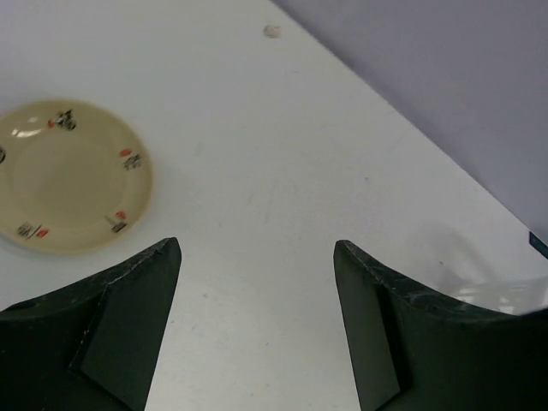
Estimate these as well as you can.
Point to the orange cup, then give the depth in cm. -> I don't see any orange cup in this image.
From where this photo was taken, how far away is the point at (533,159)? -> 59.2 cm
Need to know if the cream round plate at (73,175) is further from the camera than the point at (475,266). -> No
